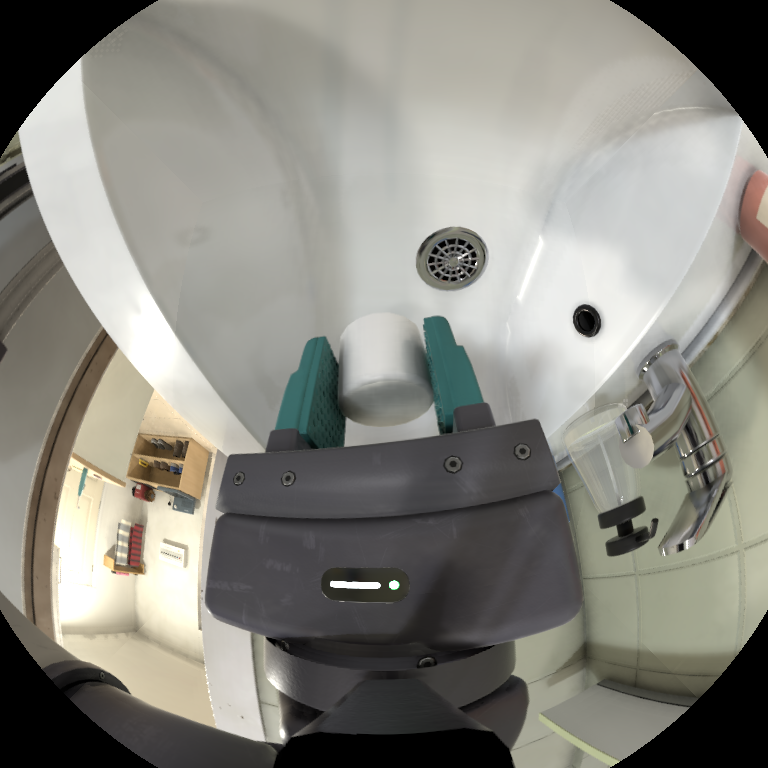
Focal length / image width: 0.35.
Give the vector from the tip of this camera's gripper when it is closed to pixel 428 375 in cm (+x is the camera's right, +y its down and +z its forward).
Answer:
(2.1, 1.0, -1.4)

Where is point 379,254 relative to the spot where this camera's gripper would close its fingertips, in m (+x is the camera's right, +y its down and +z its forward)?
(-0.002, -0.089, 0.066)

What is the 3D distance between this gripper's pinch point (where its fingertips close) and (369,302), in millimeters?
119

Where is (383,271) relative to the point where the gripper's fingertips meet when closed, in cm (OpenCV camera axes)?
(0.1, -8.0, 7.9)

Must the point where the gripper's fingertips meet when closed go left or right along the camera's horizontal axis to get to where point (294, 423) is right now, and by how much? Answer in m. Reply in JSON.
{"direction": "left", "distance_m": 0.029}

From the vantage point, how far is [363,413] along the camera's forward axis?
125 mm

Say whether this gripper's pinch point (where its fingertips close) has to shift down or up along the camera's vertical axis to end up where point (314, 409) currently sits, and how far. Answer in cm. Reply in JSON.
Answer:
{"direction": "down", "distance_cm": 2.3}

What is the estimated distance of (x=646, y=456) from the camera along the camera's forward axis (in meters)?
0.095

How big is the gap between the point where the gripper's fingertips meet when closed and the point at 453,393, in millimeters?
56

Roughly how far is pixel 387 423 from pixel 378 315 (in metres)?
0.054

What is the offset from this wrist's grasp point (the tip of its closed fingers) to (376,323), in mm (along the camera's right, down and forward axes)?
(-2, -14, -9)

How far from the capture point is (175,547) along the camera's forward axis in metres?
1.928

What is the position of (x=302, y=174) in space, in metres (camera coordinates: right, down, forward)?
(-0.053, -0.135, 0.131)

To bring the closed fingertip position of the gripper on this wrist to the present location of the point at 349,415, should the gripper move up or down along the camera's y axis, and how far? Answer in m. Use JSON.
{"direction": "down", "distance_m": 0.028}

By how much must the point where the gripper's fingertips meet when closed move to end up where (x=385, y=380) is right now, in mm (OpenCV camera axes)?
(2, 12, -25)

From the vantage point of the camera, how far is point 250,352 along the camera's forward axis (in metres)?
0.179

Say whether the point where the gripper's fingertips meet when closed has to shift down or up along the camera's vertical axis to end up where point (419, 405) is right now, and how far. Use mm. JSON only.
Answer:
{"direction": "down", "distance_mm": 23}

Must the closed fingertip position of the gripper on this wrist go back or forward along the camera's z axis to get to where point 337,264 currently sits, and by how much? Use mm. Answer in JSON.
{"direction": "forward", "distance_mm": 69}

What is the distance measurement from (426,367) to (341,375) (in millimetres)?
38
